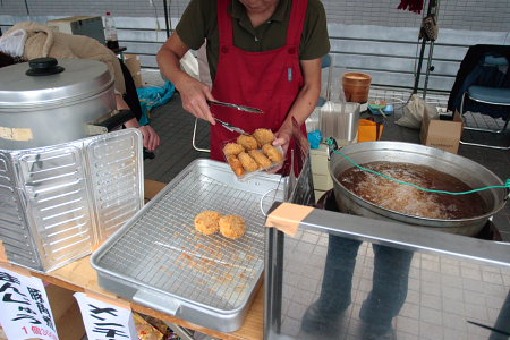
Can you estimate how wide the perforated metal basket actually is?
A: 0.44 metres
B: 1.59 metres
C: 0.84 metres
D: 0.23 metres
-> A
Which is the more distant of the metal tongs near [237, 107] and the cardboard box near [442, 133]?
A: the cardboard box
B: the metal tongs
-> A
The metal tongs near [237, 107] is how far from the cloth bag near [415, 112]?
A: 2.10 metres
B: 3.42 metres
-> A
